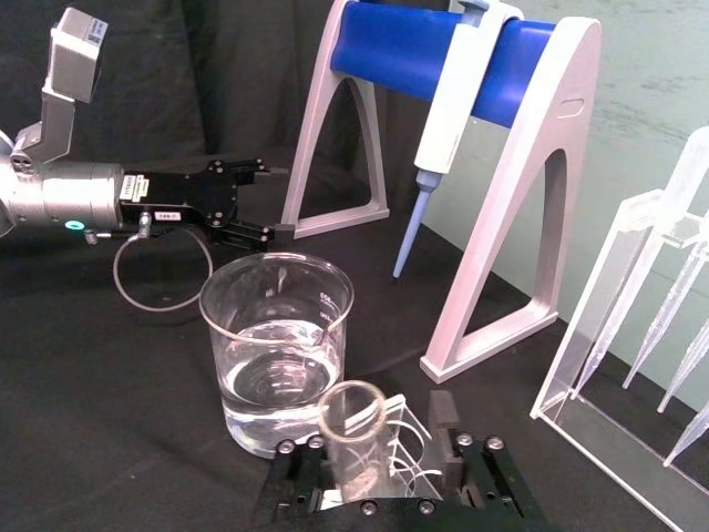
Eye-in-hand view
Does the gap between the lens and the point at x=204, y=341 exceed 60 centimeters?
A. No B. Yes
A.
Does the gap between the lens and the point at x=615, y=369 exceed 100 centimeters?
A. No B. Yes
A.
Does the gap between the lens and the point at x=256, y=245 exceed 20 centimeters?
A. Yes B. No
A.
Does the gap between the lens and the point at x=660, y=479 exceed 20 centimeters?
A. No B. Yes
B.
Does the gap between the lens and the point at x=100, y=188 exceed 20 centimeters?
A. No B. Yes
B.
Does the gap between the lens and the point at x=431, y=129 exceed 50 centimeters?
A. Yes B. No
B.
